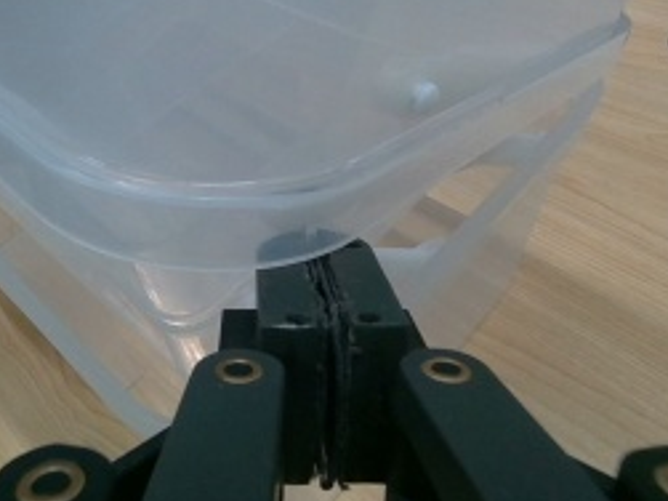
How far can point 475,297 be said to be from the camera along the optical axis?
0.23 m

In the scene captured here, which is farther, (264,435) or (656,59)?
(656,59)

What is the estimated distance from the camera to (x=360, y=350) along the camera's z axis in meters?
0.08

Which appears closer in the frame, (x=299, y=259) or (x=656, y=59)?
(x=299, y=259)

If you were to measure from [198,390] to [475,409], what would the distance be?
0.109ft

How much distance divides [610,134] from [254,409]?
313mm

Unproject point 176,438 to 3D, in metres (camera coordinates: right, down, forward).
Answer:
(-0.017, 0.021, 0.062)

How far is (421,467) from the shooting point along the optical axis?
74mm

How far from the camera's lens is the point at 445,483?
64 millimetres

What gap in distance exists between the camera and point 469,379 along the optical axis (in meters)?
0.08

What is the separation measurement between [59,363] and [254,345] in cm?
19.3

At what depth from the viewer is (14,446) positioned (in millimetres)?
221

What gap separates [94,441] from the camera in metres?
0.22

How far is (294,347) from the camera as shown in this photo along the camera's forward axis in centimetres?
8.4

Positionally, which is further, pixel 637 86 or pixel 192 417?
pixel 637 86

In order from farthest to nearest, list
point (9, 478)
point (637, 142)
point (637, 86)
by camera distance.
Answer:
point (637, 86) > point (637, 142) > point (9, 478)

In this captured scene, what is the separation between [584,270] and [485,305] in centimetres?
5.4

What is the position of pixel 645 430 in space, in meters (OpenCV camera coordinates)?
(0.111, 0.065, 0.226)

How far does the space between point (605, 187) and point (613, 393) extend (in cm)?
11.3

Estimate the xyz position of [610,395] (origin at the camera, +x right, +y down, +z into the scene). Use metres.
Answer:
(0.103, 0.055, 0.234)

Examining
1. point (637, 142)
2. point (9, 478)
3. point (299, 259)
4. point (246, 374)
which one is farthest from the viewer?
point (637, 142)

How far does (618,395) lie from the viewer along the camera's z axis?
234mm

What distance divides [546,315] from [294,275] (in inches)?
7.34
